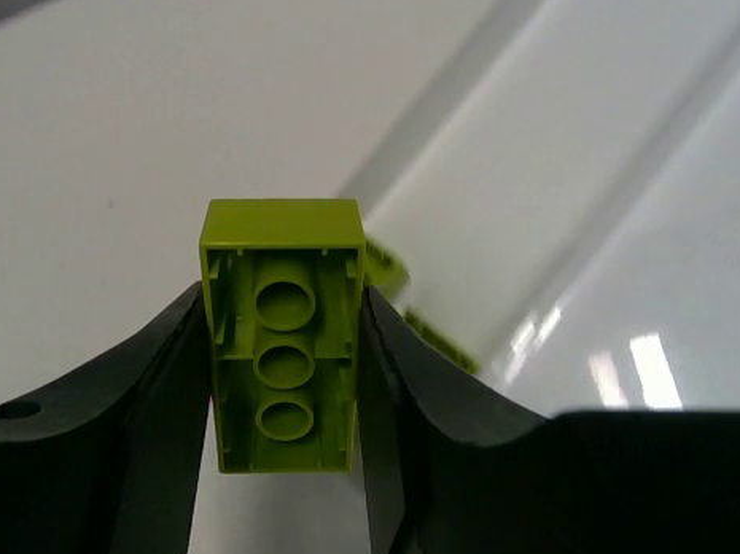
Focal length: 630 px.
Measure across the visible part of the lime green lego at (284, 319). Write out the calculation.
Actual size ~ 6.1 cm
Opposite edges: (282, 201), (287, 470)
Apparent size = sqrt((287 - 282)**2 + (470 - 201)**2) = 269 px
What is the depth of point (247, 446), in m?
0.14
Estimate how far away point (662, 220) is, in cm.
21.9
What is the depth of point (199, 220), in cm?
28.7
